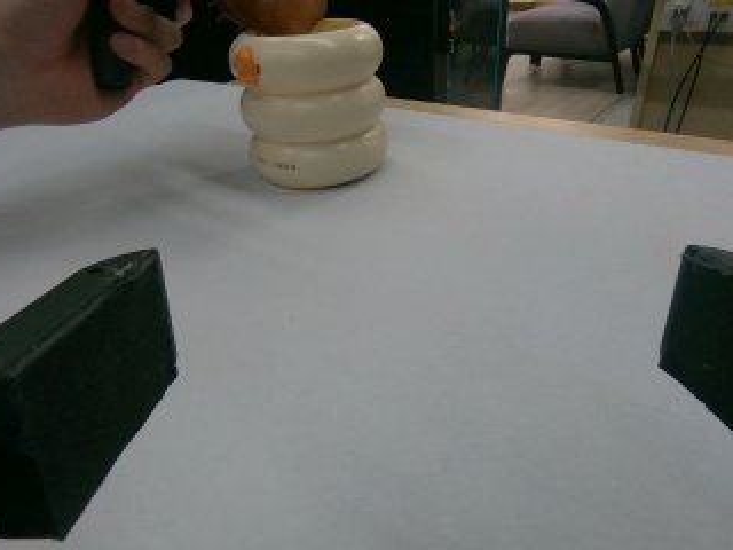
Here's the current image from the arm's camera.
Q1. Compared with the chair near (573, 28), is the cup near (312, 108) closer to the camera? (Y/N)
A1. Y

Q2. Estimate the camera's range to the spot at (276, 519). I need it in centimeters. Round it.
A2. 15

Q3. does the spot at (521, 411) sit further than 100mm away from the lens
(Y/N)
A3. Y

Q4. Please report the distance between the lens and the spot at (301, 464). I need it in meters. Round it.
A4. 0.17

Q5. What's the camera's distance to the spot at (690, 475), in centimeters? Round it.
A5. 15

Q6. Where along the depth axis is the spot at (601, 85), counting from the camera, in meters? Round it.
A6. 3.22

